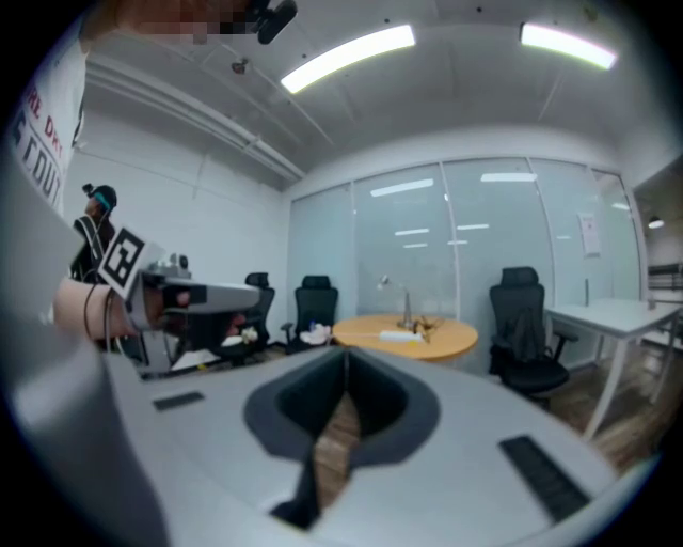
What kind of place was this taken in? It looks like an office or workroom with white walls and frosted glass panels.
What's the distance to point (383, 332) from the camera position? around 0.90 metres
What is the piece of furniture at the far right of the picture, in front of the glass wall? A white table
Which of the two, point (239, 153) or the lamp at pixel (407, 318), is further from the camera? point (239, 153)
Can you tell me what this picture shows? A fisheye view over a grey gripper with dark jaws shows a room with black office chairs, a round wooden table, a white table, and people on the left, one holding a device with a square black-and-white marker.
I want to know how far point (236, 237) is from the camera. around 1.85 metres
